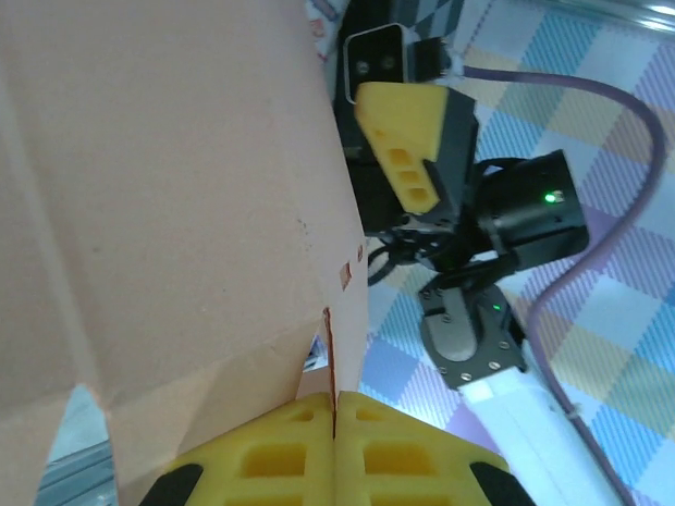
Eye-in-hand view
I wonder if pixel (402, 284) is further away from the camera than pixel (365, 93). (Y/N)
Y
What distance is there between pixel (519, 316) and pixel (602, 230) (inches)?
7.3
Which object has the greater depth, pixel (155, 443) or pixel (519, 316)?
pixel (519, 316)
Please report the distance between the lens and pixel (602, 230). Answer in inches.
26.5
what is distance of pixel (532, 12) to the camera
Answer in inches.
28.5
